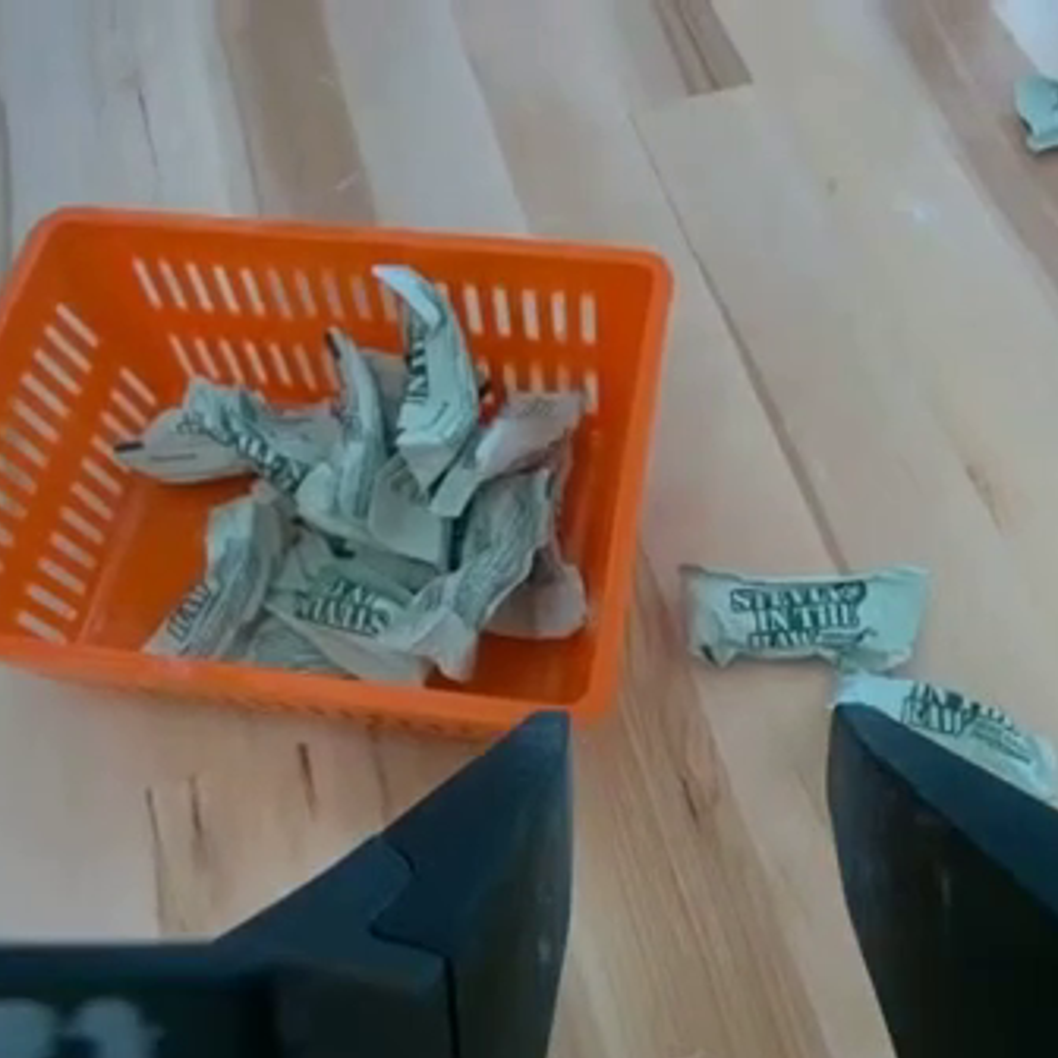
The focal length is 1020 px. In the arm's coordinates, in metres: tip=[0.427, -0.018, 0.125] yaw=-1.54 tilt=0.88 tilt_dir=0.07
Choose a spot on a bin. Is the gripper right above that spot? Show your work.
Bin: at (17, 508)
Spot straight below the gripper: (698, 962)
Error right in the picture ≈ -0.154 m
Error up in the picture ≈ 0.094 m
Picture right, in the arm's axes = (cos(yaw), sin(yaw)) = (cos(-1.54), sin(-1.54)) = (0.031, -1.000)
Picture up, in the arm's axes = (-sin(yaw), cos(yaw)) = (1.000, 0.031)
Move = error right · picture right + error up · picture up = -0.154 · (0.031, -1.000) + 0.094 · (1.000, 0.031) = (0.089, 0.157) m
Goal = tip + move = (0.427, -0.018) + (0.089, 0.157) = (0.516, 0.139) m
Distance to move = √(0.089² + 0.157²) = 0.180 m
Lined up (within 0.02 m)? 0.180 ≥ 0.02, so no
